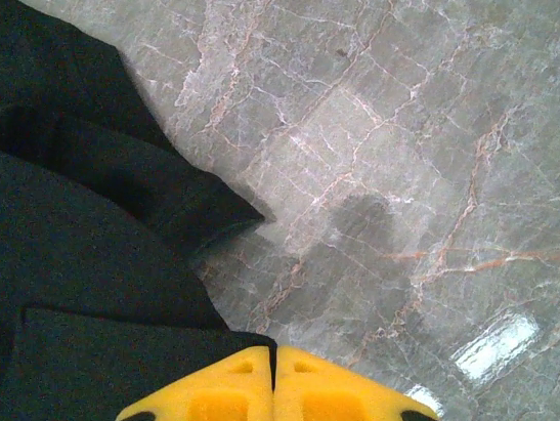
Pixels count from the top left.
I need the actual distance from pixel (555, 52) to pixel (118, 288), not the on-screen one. 22.2 centimetres.
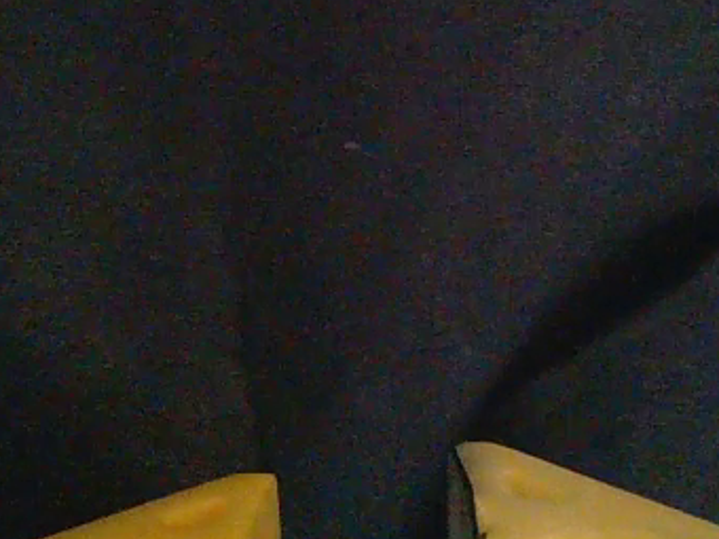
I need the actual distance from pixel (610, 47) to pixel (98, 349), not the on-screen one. 7.4 centimetres.
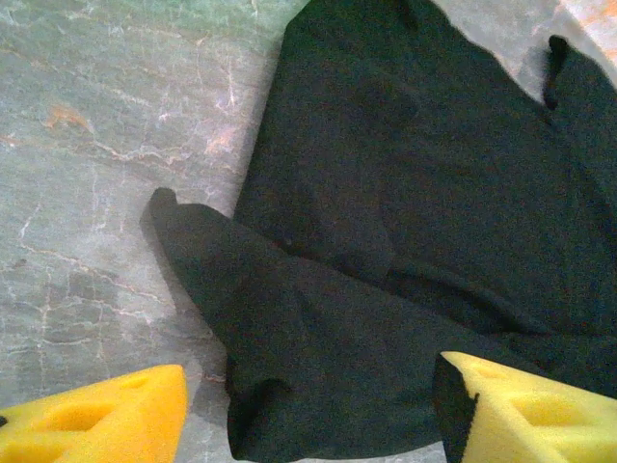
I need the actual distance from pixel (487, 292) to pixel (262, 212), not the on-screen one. 20.0 centimetres.
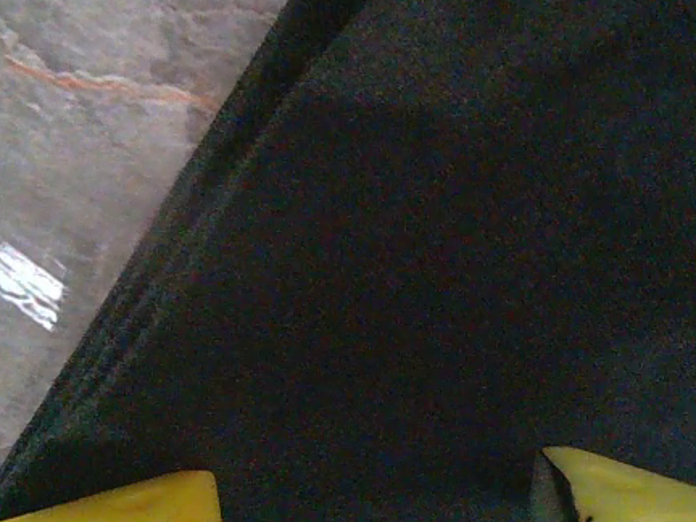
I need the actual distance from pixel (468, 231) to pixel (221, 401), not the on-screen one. 4.2 centimetres.
